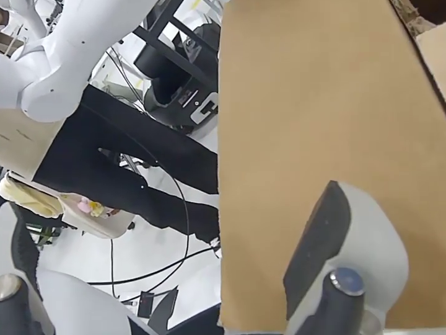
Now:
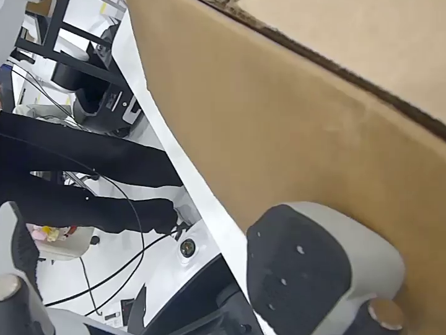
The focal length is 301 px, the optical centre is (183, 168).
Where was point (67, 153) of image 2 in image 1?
[138, 139]
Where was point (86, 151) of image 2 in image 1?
[155, 140]
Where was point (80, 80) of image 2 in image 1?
[162, 69]
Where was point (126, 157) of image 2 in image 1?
[192, 156]
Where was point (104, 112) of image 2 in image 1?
[174, 106]
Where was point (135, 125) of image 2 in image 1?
[200, 126]
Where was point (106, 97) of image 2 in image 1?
[181, 92]
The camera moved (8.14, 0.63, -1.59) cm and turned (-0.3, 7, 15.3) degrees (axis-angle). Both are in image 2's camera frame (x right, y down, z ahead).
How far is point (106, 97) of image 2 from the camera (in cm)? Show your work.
Same point in image 1: (181, 92)
Lens distortion: small
Corrected for the turn = (181, 92) rotated by (0.3, -7, -15.3) degrees = (124, 98)
Parallax in x = 124 − 106 = 18 px
Pixels from centre = 124 − 183 = -59 px
Depth = (focal length × move right − pixels from centre × move ahead) / parallax = (301 × 8.14 − (-59) × (-1.59)) / 18 = (2450.14 − 93.81) / 18 = 2356.33 / 18 = 130.9 cm
